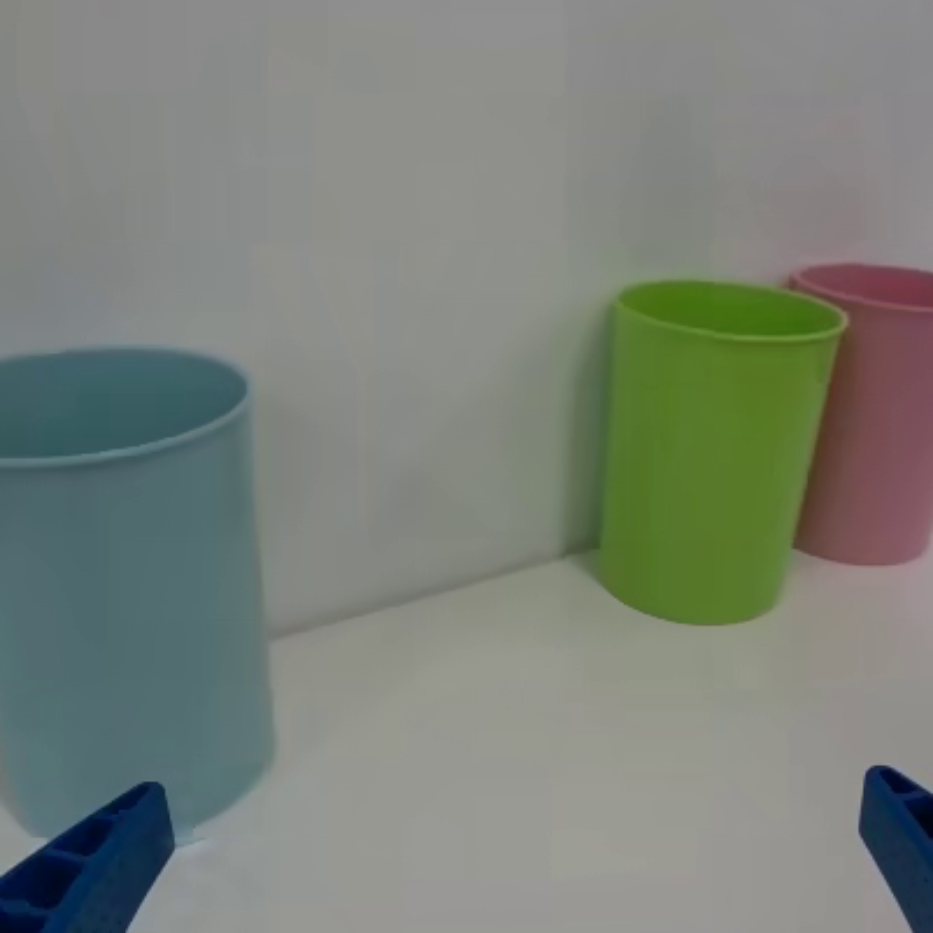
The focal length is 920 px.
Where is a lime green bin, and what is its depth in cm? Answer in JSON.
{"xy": [713, 417], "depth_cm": 61.6}
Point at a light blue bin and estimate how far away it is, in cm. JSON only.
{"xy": [115, 573], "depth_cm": 40.6}
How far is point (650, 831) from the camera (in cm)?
50.1
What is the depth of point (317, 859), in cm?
47.9
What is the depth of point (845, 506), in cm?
75.9
